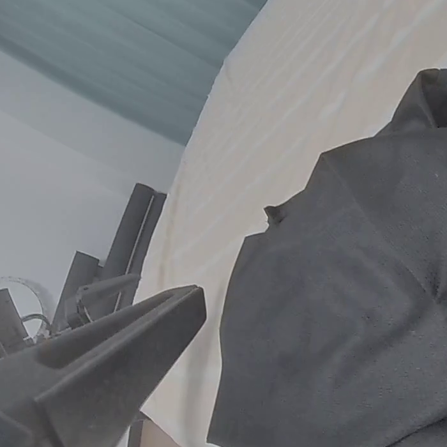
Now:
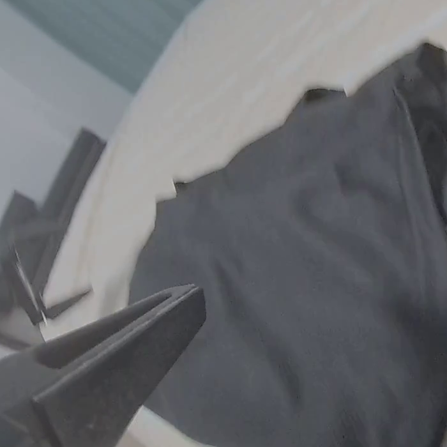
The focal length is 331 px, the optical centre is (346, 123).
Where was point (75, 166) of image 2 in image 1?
[135, 221]
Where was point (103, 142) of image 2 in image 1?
[161, 194]
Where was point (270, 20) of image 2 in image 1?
[327, 35]
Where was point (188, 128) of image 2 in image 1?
[259, 158]
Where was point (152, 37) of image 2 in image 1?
[194, 87]
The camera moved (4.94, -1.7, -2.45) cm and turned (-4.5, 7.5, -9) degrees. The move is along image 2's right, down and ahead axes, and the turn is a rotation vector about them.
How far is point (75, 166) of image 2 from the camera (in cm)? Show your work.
Match in image 1: (135, 221)
Lens distortion: too large to triangulate
Depth ≈ 191.7 cm
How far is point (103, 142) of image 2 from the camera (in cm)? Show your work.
Match in image 1: (161, 194)
Lens distortion: too large to triangulate
Depth ≈ 211.5 cm
